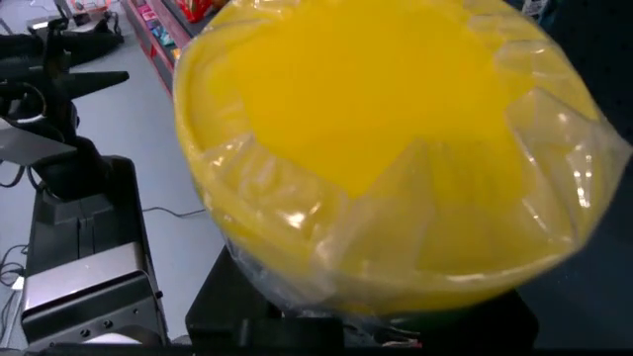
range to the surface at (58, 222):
0.46 metres.
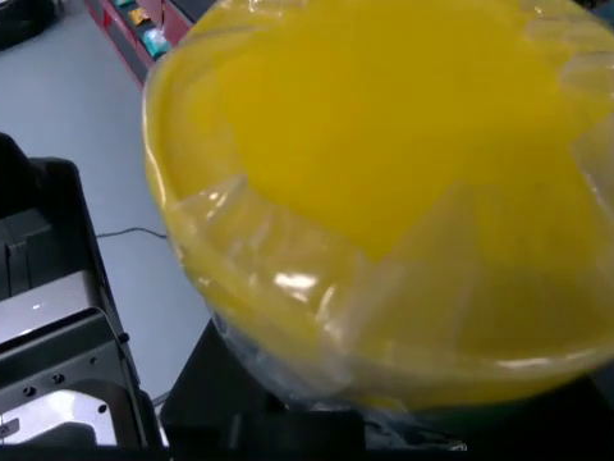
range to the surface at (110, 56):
2.18 metres.
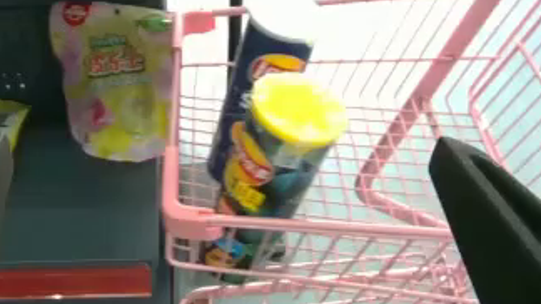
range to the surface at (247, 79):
0.50 metres.
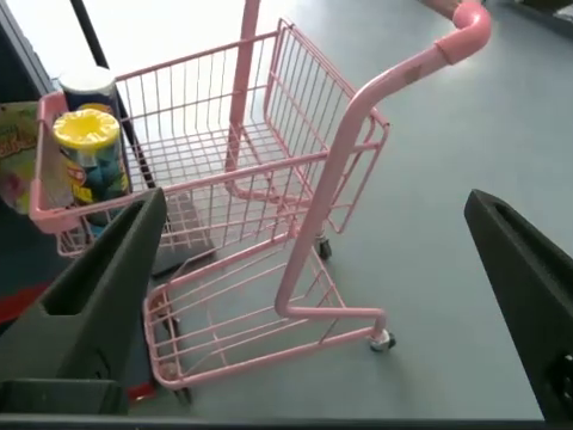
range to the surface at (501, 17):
2.52 metres.
